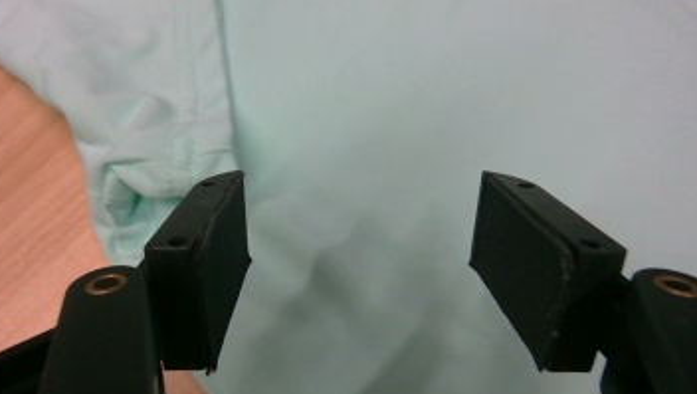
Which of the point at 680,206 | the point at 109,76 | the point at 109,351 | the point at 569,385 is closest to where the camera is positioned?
the point at 109,351

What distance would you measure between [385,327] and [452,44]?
0.347 feet

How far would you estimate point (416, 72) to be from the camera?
6.19 inches

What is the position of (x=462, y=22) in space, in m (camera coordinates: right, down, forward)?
(0.043, -0.066, 0.166)

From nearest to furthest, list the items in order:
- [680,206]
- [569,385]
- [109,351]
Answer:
[109,351] → [569,385] → [680,206]

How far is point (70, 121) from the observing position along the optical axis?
149 millimetres

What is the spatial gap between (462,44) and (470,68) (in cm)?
1.1

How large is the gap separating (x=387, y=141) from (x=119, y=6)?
126mm

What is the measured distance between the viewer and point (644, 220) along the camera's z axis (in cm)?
13.4

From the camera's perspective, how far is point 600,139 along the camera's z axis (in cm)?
14.5

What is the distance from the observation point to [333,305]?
12.4 centimetres

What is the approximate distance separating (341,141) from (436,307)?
0.062 metres

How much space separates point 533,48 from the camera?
161 millimetres

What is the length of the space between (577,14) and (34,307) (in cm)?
21.3

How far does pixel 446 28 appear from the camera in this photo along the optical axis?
0.542ft

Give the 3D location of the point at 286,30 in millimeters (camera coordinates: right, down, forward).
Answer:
(-24, -64, 166)

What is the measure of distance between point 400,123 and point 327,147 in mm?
27

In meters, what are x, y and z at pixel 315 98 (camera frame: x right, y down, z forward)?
(-0.012, -0.035, 0.153)

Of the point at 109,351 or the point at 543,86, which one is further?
the point at 543,86

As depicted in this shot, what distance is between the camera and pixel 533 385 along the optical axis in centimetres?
11.5

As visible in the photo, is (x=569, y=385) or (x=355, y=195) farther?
(x=355, y=195)

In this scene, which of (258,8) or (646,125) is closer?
(646,125)

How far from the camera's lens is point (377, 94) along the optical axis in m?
0.153
